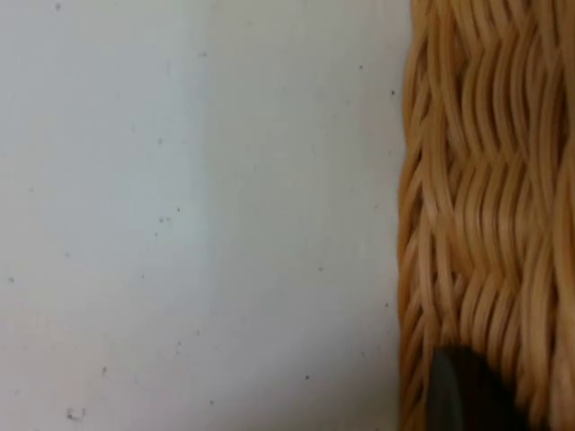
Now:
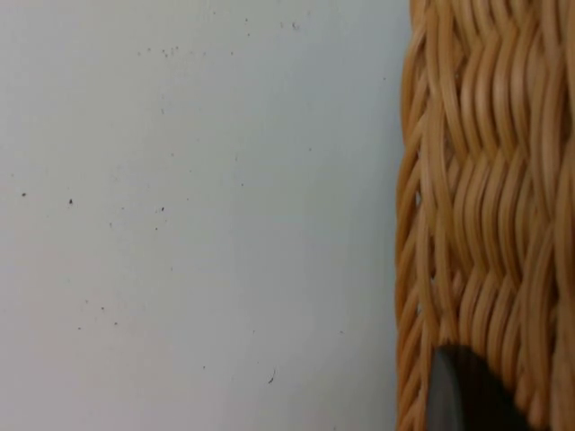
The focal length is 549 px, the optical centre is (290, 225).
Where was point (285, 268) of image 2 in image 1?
out of view
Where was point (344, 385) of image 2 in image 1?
out of view
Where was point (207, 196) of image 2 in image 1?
out of view
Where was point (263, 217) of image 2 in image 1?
out of view
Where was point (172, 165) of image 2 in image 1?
out of view
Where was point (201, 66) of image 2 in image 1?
out of view
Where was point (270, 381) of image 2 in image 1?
out of view
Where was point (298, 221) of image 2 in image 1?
out of view
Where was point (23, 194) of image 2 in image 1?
out of view
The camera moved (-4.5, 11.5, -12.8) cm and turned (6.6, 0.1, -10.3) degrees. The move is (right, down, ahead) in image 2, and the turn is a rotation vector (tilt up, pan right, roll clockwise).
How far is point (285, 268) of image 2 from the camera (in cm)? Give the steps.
Match in image 1: out of view, so can't triangulate
Depth: about 23.6 cm
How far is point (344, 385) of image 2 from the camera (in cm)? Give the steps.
Match in image 1: out of view, so can't triangulate
Depth: about 26.1 cm
